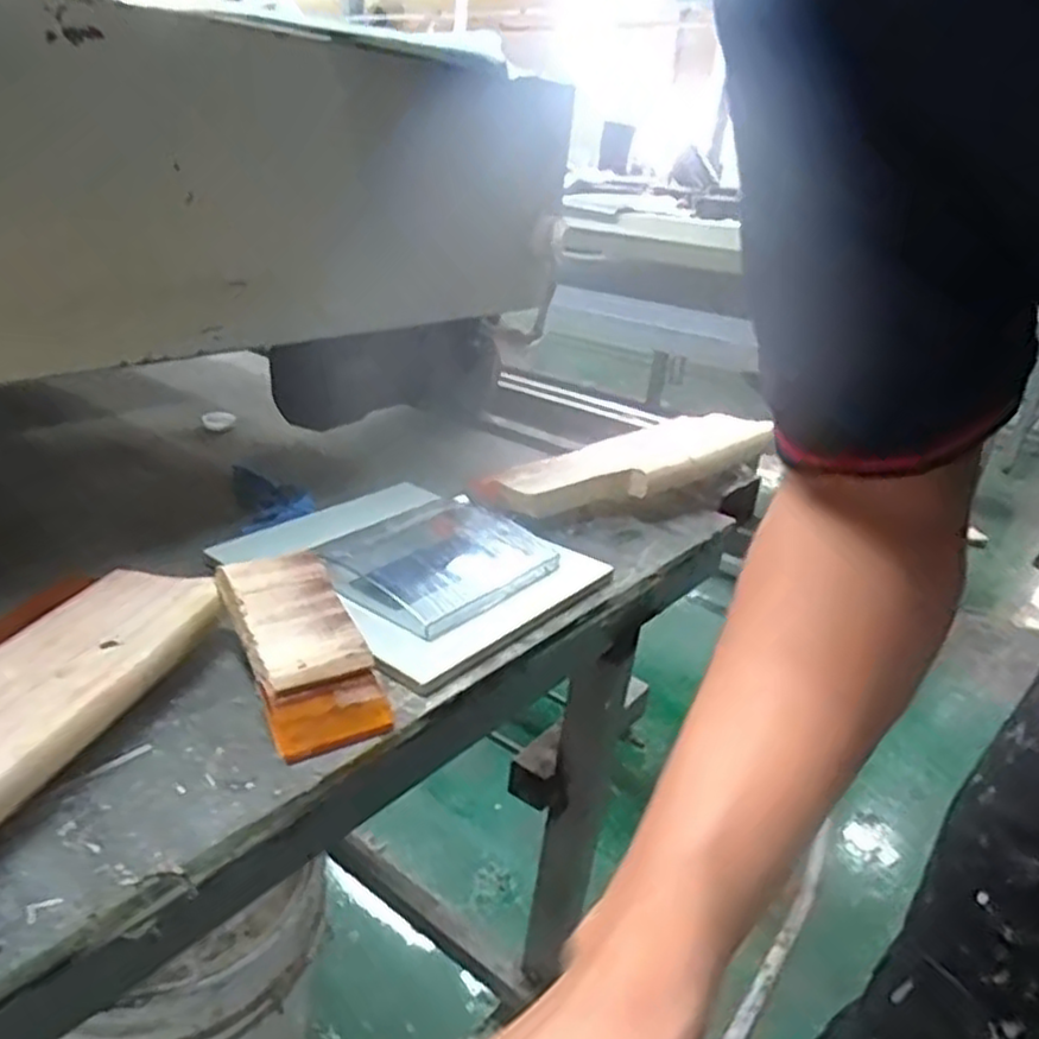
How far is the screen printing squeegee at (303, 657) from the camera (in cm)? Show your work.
Endpoints: (274, 557), (342, 748)
Physical size ≈ 10.6 cm
Apparent size = √((342 − 274)² + (748 − 557)²) = 203 px
Focal length ≈ 830 px
Depth = focal length × physical size / apparent size = 830 × 10.6 / 203 = 43.3 cm
